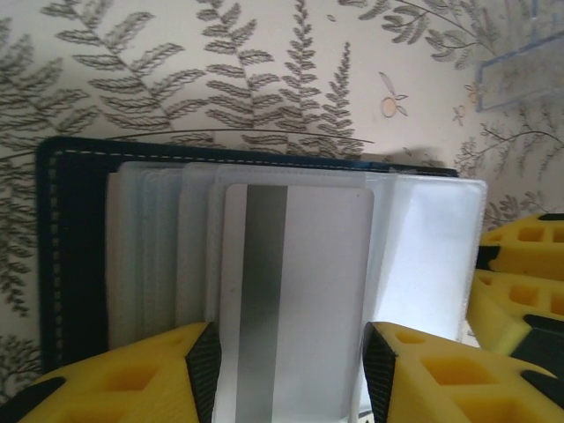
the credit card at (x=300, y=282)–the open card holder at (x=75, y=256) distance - 5.9 cm
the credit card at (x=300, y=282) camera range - 10.1 cm
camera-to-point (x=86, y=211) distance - 8.1 cm
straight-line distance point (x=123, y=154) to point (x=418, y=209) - 10.3 cm
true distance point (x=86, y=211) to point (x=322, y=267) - 6.5 cm
